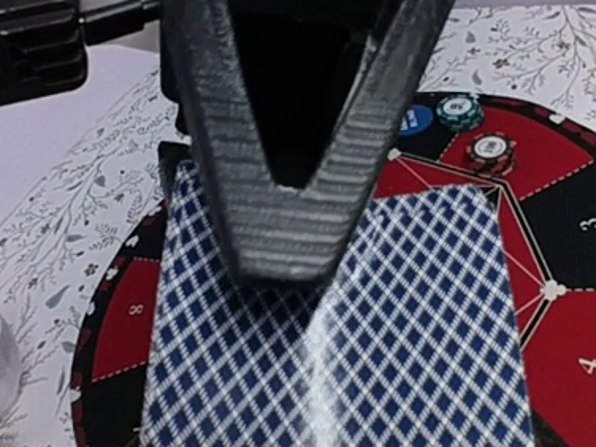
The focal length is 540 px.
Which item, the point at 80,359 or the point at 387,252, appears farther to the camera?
the point at 80,359

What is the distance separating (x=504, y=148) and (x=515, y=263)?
0.107 m

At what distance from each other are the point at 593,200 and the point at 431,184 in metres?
0.133

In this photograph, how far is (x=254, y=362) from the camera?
81 mm

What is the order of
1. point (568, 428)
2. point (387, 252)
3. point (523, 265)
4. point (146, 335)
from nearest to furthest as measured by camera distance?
1. point (387, 252)
2. point (568, 428)
3. point (523, 265)
4. point (146, 335)

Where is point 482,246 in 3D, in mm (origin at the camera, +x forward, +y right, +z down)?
(96, 34, 5)

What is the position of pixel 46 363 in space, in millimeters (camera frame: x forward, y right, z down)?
(440, -224, 129)

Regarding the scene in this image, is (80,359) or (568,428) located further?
(80,359)

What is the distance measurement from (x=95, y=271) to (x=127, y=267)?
0.140 ft

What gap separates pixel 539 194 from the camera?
388 mm

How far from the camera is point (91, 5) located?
0.140 m

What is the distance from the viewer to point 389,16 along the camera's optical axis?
0.096m

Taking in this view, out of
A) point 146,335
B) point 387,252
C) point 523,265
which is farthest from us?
point 146,335

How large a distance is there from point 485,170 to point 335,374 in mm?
371

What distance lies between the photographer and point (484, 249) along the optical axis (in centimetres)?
9.5

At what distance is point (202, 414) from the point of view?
0.075 metres

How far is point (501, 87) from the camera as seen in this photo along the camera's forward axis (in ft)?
1.636

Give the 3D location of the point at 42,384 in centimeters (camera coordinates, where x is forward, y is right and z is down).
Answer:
(42.4, -22.2, 14.4)

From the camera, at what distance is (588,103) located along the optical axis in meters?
0.439

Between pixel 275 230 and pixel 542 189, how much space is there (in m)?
0.366

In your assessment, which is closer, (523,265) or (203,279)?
(203,279)

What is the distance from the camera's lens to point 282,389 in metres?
0.078
